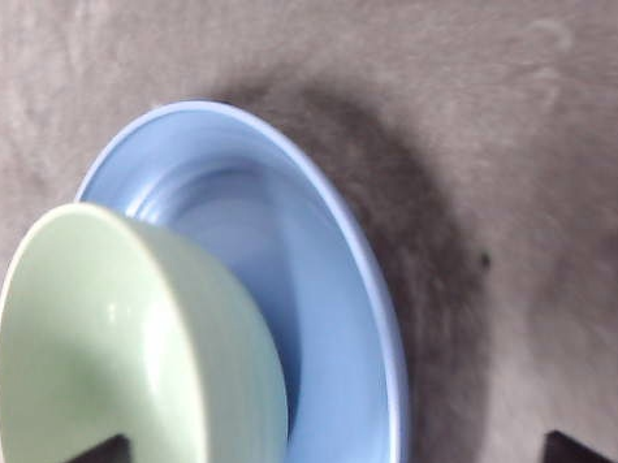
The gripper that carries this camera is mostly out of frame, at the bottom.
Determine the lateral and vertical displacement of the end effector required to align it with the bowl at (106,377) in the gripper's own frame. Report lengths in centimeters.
left 10.0 cm and down 4.7 cm

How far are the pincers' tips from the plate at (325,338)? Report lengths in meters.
0.079 m

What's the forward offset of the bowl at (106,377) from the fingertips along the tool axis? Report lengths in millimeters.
122 mm

